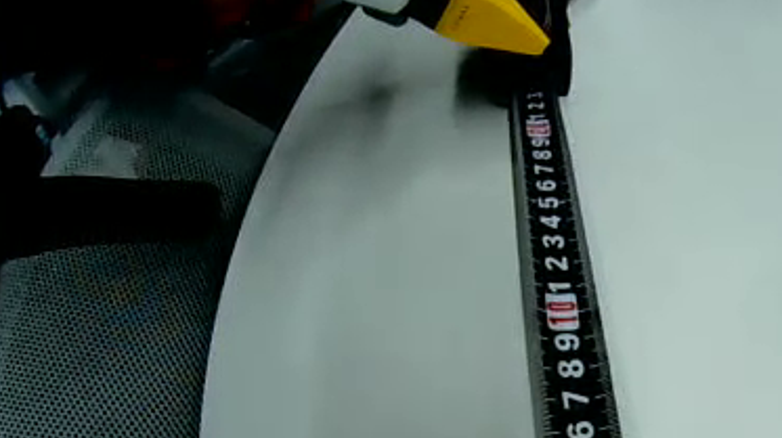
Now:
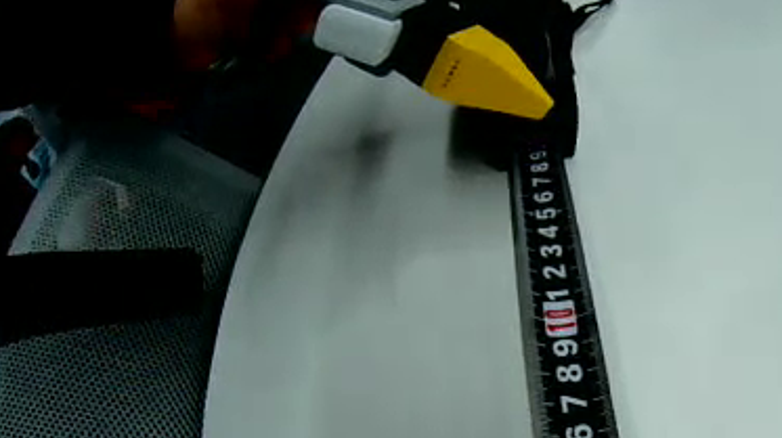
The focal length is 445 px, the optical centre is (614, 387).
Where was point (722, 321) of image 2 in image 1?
[696, 238]
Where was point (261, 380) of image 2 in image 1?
[266, 298]
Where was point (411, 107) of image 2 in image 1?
[418, 64]
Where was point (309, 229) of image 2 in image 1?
[320, 168]
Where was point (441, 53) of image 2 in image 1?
[452, 0]
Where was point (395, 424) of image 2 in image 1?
[389, 326]
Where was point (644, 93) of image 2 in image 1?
[636, 53]
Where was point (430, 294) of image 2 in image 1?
[430, 215]
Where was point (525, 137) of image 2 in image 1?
[524, 85]
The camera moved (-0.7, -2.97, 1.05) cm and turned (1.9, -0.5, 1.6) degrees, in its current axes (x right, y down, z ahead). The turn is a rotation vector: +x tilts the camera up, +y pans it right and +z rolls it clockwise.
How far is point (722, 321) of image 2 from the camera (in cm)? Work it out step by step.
In image 1: (696, 238)
Lens distortion: too large to triangulate
Estimated depth: about 15.5 cm
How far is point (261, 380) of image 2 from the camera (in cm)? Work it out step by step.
In image 1: (266, 298)
Lens distortion: too large to triangulate
Estimated depth: about 15.7 cm
